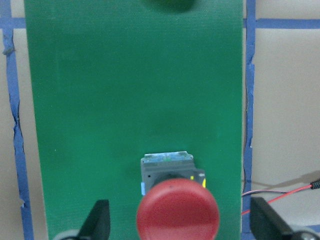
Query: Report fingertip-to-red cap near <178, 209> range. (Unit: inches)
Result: 0.6
